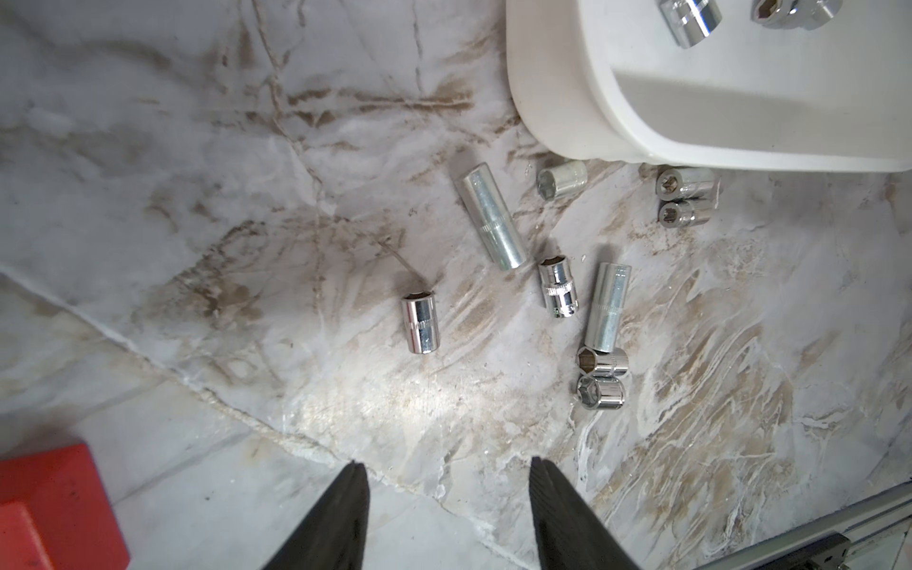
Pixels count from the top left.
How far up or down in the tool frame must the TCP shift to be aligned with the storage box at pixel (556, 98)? 9.6cm up
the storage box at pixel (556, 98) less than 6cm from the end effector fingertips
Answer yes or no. no
